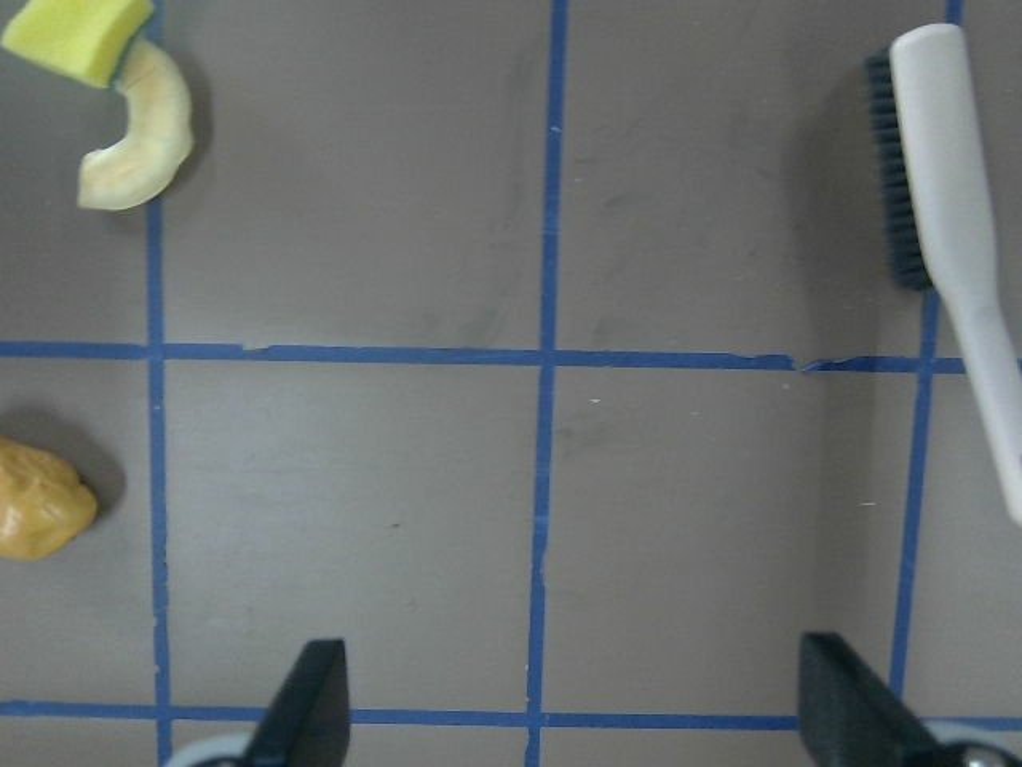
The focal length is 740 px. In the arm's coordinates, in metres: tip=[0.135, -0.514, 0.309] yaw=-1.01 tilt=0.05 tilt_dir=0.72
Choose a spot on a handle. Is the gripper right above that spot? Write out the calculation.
Handle: at (992, 366)
Going straight down, the gripper lands at: (539, 452)
Gap right in the picture ≈ 0.241 m
Gap up in the picture ≈ 0.052 m
Picture right, in the arm's axes = (cos(yaw), sin(yaw)) = (cos(-1.01), sin(-1.01)) = (0.532, -0.847)
Picture up, in the arm's axes = (-sin(yaw), cos(yaw)) = (0.847, 0.532)
Move = gap right × picture right + gap up × picture up = 0.241 × (0.532, -0.847) + 0.052 × (0.847, 0.532) = (0.172, -0.176) m
Goal = tip + move = (0.135, -0.514) + (0.172, -0.176) = (0.307, -0.690) m
Distance to move = √(0.172² + (-0.176)²) = 0.246 m
Lined up (within 0.02 m)? 0.246 ≥ 0.02, so no
